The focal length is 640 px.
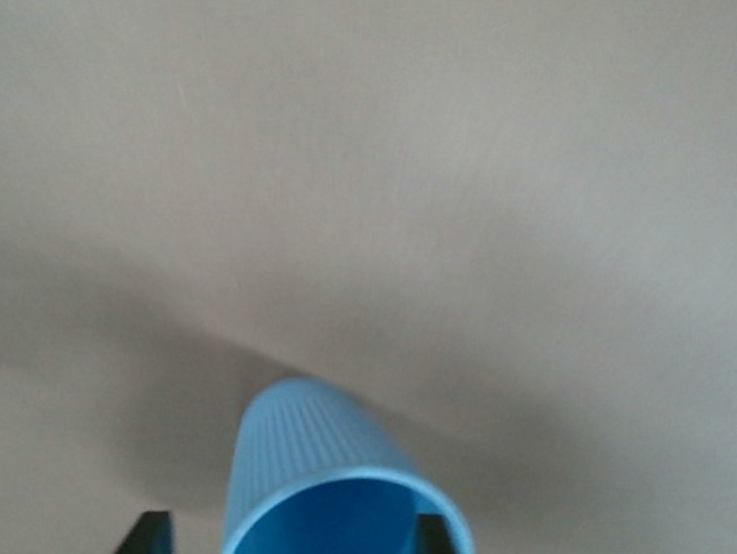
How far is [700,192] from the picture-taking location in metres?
0.29

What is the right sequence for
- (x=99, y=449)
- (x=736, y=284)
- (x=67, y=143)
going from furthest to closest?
(x=736, y=284) → (x=99, y=449) → (x=67, y=143)

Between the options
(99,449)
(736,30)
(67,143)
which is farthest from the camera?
(736,30)

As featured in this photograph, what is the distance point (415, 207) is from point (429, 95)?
0.141ft

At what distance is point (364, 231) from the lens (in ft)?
0.85

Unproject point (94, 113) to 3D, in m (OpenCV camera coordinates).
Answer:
(-0.099, -0.059, 0.227)

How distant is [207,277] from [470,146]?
11.8cm

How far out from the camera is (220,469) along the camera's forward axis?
268 millimetres

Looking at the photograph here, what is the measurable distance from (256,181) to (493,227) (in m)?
0.10

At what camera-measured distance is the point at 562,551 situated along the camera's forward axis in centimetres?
31.8

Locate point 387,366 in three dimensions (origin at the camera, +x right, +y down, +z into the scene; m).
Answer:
(0.008, 0.039, 0.275)

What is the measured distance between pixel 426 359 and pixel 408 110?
10.4 centimetres

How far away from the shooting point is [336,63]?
24.4cm

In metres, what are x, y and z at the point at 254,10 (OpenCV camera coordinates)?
(-0.041, -0.095, 0.233)

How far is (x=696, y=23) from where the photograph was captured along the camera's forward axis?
0.896 ft

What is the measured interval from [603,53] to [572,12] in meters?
0.02

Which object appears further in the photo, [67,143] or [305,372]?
[305,372]

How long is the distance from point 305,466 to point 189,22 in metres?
0.16

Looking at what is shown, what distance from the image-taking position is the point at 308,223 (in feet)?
0.83

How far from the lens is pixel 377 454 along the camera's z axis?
0.18m

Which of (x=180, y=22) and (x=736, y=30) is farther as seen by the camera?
(x=736, y=30)

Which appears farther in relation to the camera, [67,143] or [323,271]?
[323,271]

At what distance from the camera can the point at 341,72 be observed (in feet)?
0.80
